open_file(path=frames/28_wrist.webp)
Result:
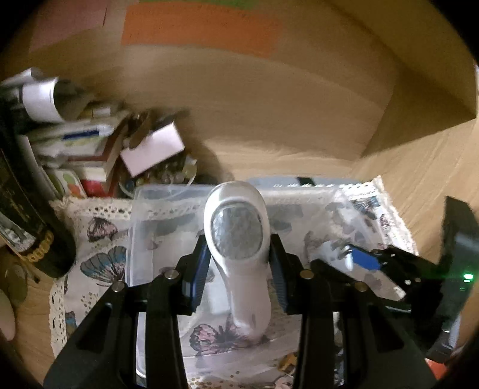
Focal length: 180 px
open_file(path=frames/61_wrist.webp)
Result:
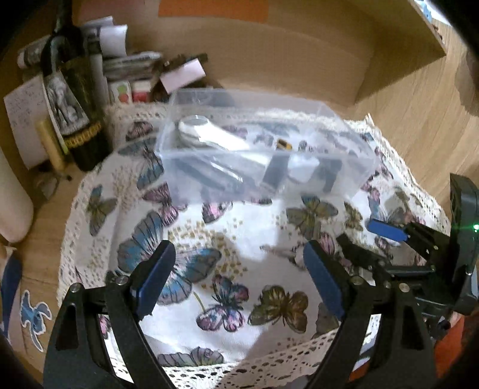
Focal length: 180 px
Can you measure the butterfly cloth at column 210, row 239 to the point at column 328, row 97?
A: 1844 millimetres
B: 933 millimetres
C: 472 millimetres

C

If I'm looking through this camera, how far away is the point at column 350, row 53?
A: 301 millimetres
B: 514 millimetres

A

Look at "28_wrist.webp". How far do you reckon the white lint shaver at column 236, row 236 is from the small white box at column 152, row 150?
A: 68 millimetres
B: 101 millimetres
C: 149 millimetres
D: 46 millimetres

C

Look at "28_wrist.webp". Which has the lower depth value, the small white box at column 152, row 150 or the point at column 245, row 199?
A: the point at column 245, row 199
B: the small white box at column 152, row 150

A

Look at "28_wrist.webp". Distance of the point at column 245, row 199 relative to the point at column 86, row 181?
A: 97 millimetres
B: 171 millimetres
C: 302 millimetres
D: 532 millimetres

B

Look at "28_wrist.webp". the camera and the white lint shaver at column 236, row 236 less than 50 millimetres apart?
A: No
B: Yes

A

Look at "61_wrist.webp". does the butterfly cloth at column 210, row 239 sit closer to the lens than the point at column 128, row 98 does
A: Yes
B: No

A

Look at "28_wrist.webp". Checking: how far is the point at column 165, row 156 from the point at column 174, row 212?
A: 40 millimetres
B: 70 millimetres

B

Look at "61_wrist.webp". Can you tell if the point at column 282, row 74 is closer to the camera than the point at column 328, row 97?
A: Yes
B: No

A

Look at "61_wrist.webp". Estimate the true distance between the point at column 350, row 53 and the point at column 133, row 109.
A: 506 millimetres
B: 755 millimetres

A

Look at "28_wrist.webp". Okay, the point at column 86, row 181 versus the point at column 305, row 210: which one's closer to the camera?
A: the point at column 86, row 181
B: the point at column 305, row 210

A

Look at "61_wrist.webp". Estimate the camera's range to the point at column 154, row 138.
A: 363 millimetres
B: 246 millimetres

B

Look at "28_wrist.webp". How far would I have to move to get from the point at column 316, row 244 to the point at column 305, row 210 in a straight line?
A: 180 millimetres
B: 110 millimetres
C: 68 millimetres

C

